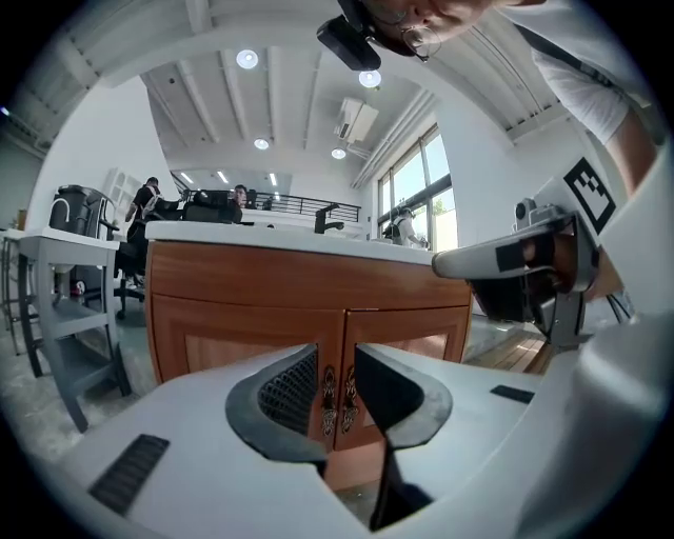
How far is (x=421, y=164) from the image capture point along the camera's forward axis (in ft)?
13.139

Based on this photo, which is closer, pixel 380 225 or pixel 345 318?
pixel 345 318

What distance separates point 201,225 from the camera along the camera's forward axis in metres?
0.177

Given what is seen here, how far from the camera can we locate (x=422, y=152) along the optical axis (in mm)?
3814

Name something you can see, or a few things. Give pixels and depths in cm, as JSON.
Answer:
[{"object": "faucet", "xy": [319, 222], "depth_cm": 58.8}, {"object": "brown wooden cabinet", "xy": [263, 291], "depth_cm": 19.5}]

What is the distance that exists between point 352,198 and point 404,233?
19.150 ft

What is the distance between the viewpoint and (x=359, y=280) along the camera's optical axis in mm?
226

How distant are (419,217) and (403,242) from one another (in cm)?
261.3

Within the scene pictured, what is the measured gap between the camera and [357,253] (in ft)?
0.747

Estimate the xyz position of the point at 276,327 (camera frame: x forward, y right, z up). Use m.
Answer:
(0.196, -0.080, -0.079)

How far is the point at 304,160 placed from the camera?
664.8 centimetres

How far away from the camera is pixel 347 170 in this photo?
713.8 centimetres

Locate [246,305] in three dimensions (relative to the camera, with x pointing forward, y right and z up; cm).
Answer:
(18.8, -11.7, -4.9)

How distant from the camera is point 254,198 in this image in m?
6.212

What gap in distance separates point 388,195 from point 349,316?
6.630 m

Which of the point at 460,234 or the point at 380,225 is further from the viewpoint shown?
the point at 380,225

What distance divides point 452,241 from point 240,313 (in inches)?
160.42
